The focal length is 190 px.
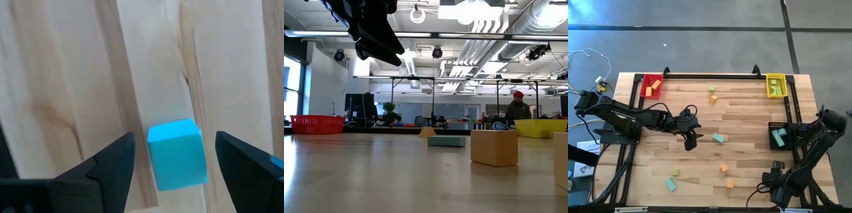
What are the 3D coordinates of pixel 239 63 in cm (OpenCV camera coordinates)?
(6.5, -2.9, 12.2)

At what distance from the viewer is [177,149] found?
0.102 m

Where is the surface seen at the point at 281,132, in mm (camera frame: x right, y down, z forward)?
(100, 19, 128)

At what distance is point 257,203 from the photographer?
64mm

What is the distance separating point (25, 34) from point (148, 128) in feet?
0.332

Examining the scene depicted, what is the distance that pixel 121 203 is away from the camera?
0.082 m

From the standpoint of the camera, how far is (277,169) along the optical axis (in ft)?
0.194

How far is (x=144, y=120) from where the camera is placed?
0.444 feet

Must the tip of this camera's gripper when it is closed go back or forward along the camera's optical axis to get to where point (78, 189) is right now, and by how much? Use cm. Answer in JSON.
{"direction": "back", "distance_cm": 5.9}

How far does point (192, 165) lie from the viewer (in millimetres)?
102

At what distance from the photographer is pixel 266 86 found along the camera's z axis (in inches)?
4.86

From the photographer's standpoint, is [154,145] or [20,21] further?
[20,21]

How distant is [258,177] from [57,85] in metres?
0.127

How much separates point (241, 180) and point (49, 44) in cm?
13.4

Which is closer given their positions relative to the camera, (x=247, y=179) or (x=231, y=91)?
(x=247, y=179)

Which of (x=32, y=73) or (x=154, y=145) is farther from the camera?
(x=32, y=73)

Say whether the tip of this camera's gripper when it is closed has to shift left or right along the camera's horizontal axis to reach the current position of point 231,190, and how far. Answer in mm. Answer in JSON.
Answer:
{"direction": "right", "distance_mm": 20}

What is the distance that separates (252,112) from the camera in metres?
0.128

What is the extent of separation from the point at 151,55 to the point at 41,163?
11.1 centimetres

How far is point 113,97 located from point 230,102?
8.1cm

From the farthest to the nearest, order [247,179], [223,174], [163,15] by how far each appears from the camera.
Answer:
[163,15], [223,174], [247,179]

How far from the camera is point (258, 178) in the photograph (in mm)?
63

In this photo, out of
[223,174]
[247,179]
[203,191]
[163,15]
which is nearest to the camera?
[247,179]

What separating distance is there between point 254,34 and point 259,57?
15mm

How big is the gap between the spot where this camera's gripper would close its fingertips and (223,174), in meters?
0.030

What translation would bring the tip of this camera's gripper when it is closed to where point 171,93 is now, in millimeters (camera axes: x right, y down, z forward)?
(0, -28, 22)

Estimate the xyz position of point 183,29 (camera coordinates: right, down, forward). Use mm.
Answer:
(27, -50, 121)
